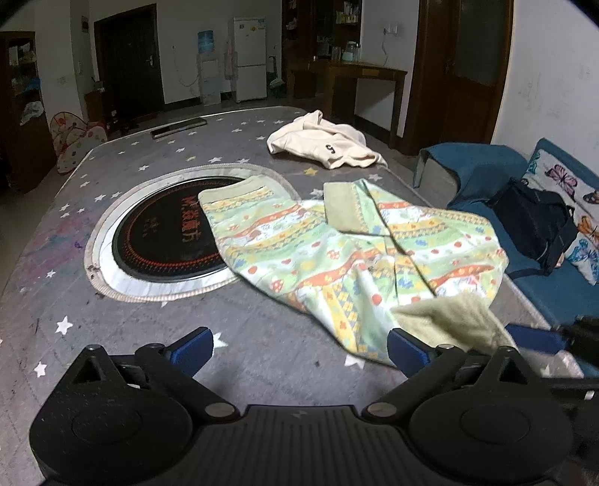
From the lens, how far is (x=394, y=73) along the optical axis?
178.2cm

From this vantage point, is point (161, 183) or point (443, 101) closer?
point (161, 183)

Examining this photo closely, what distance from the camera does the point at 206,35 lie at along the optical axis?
2950 millimetres

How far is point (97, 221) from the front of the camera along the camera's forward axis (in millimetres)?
350

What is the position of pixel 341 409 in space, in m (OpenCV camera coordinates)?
(0.010, 0.036, 0.061)

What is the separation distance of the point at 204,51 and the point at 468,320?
4.663 m

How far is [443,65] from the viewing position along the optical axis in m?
1.607

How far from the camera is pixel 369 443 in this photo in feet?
0.158

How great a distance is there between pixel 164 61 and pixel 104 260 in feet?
14.792

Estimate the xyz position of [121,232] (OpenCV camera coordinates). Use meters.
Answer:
(-0.253, -0.043, 0.331)

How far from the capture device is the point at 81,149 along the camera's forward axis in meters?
2.125

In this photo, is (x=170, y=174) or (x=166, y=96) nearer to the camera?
(x=170, y=174)

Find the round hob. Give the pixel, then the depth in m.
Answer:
(161,239), 0.322 m

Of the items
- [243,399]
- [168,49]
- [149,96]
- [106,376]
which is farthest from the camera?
[149,96]

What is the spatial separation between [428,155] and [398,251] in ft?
3.141

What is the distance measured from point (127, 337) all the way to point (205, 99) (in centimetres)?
451.1

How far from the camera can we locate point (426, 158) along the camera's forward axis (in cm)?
103.8

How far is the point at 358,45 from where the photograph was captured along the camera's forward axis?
2.030 metres

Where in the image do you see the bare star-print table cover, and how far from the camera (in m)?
(93, 321), 0.223 m
